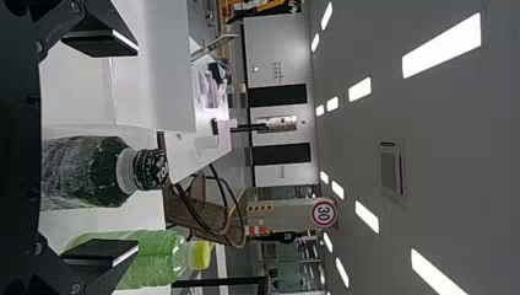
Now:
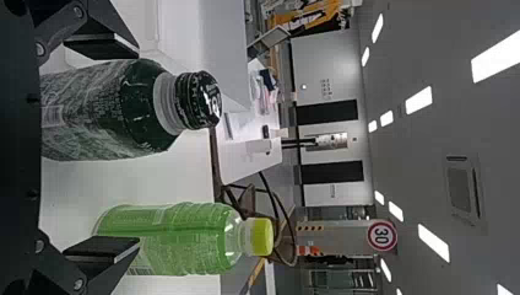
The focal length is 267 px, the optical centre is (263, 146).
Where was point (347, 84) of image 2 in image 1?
[298, 67]
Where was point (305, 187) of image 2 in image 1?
[256, 168]
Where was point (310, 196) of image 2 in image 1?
[261, 176]
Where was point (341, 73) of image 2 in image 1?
[292, 56]
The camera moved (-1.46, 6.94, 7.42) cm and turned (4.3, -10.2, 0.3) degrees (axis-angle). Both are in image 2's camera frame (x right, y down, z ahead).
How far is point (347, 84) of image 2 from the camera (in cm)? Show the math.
In image 1: (298, 67)
Lens distortion: small
With the camera's turn undone = (298, 67) rotated by (-4.3, 10.2, -0.3) degrees = (346, 85)
Parallax in x = 346 - 347 = -1 px, too small to triangulate
Depth by eye ≈ 705.9 cm
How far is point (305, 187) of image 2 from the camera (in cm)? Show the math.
In image 1: (256, 168)
Lens distortion: small
With the camera's turn undone = (256, 168) rotated by (-4.3, 10.2, -0.3) degrees = (304, 189)
Parallax in y = 189 - 187 = 2 px, too small to triangulate
Depth by eye ≈ 725.0 cm
